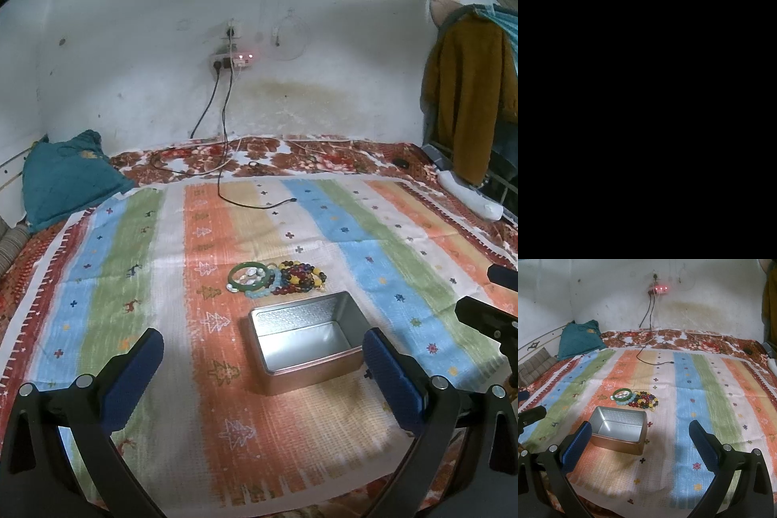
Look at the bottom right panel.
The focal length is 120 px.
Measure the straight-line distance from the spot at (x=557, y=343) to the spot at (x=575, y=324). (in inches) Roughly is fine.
Best guess: 12 inches.
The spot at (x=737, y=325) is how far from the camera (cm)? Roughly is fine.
About 81 centimeters.
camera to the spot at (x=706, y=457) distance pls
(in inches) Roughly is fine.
Somewhere near 3 inches.
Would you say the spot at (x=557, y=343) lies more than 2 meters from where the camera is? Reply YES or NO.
NO
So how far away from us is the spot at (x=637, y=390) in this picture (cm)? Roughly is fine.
Its depth is about 47 centimeters.
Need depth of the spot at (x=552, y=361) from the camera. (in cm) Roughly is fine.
Close to 70 centimeters.
